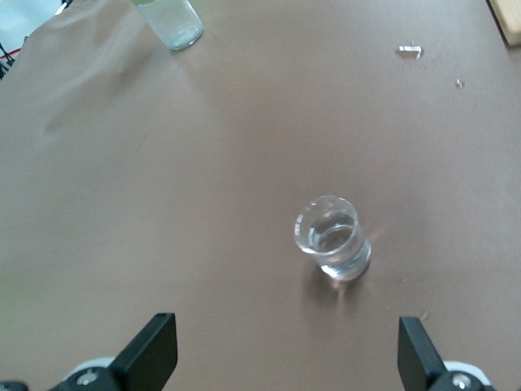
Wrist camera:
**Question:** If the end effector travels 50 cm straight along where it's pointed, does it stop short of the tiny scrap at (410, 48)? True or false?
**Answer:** false

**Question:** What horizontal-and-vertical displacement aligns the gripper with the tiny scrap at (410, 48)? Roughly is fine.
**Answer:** Roughly 12 cm to the right and 18 cm up.

